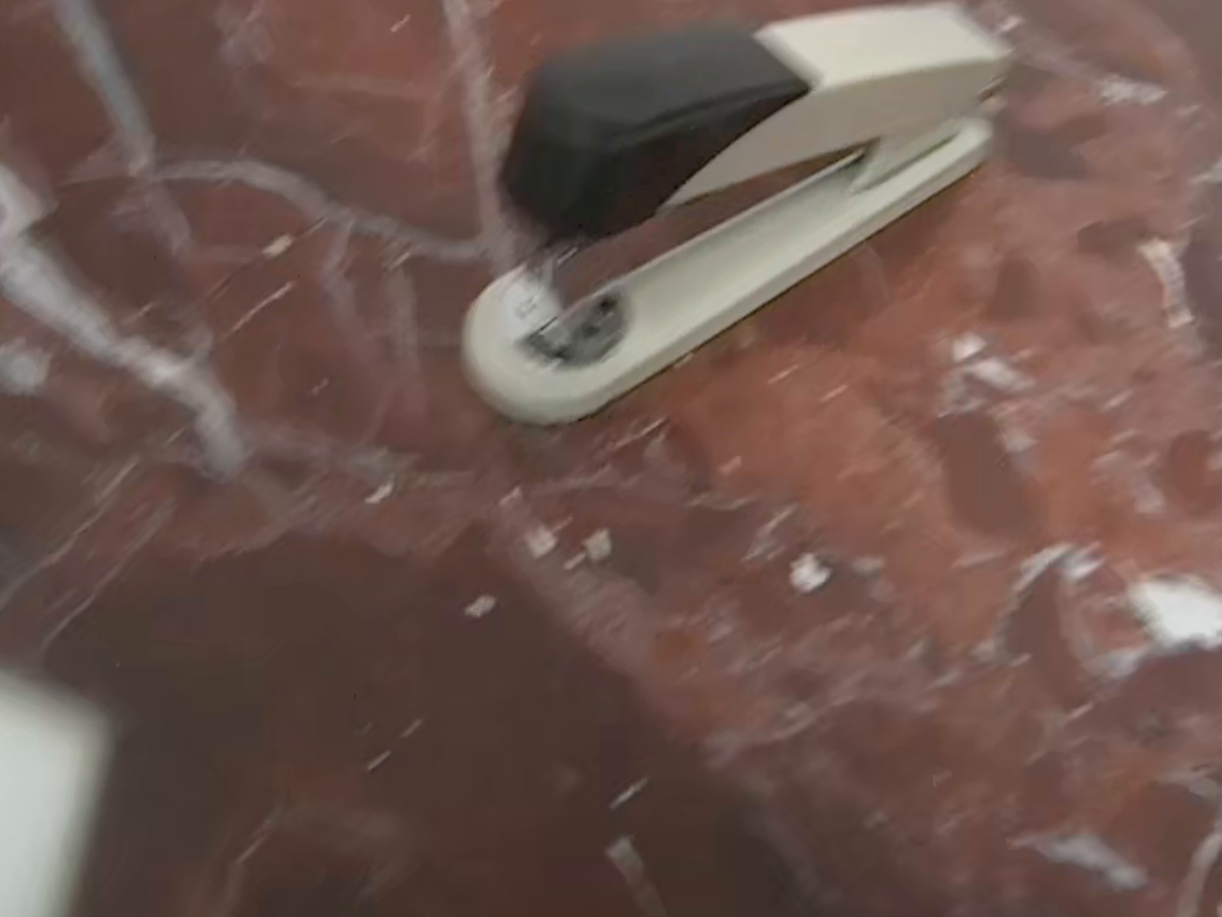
Before I go further, how long is the stapler seen at (670, 116) (cm)? -> 13.2
